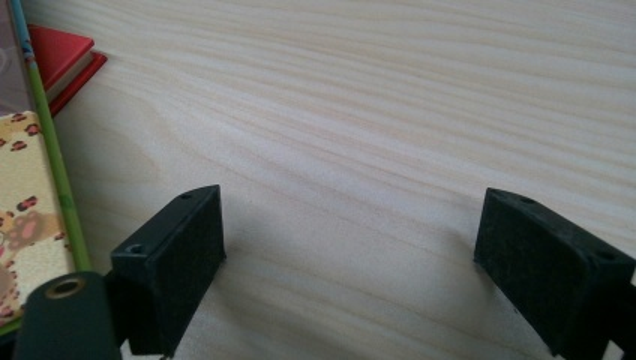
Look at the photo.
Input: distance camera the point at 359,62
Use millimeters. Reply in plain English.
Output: In this image, the depth of the point at 359,62 is roughly 143 mm.
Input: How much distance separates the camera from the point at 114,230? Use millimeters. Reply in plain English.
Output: The point at 114,230 lies at roughly 105 mm from the camera.
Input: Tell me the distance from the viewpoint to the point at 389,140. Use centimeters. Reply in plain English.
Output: The distance from the camera to the point at 389,140 is 12.3 cm.
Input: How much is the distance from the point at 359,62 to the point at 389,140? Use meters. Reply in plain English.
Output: Measured point to point, the point at 359,62 and the point at 389,140 are 0.043 m apart.
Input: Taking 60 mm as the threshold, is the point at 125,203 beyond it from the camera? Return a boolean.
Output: True
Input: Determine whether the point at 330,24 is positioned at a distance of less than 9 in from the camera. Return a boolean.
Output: True
